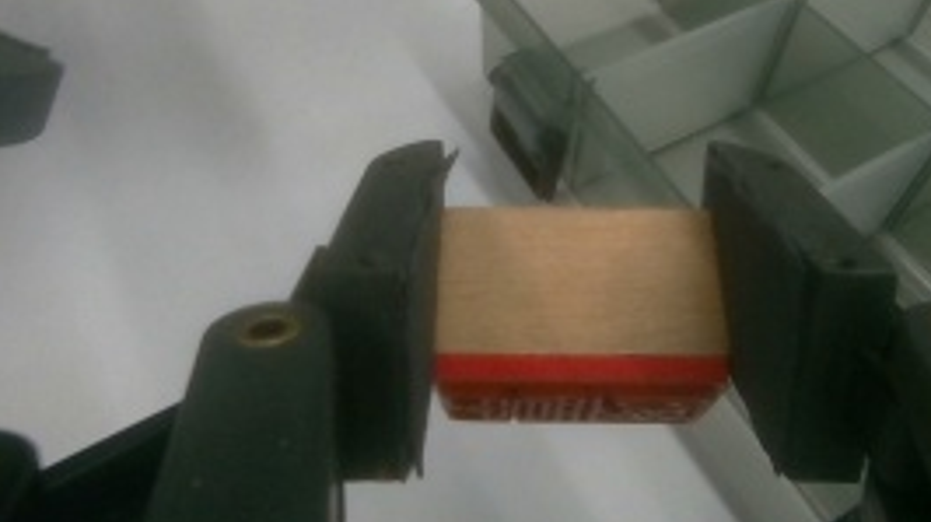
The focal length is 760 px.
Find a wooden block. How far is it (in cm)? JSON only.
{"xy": [582, 338], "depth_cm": 8.0}
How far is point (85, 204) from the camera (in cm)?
19.2
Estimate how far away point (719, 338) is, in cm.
8.0
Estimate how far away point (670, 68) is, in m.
0.180
